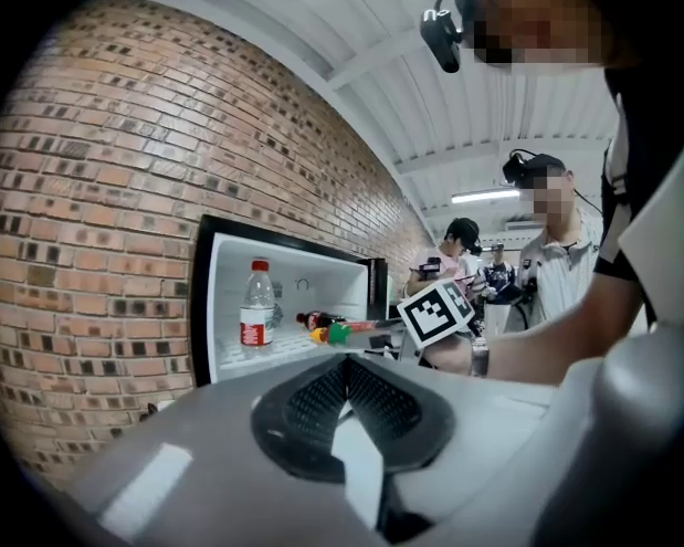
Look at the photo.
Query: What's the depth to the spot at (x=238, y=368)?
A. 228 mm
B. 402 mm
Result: A. 228 mm
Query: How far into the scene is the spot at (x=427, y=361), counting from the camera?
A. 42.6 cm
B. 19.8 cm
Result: B. 19.8 cm
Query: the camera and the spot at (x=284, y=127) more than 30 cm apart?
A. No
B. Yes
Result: B. Yes
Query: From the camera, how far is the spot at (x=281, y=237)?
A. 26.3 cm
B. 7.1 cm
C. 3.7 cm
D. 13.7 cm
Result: A. 26.3 cm
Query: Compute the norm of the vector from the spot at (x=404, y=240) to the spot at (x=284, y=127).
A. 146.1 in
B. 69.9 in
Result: B. 69.9 in
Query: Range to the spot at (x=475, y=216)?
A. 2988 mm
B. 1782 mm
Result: A. 2988 mm
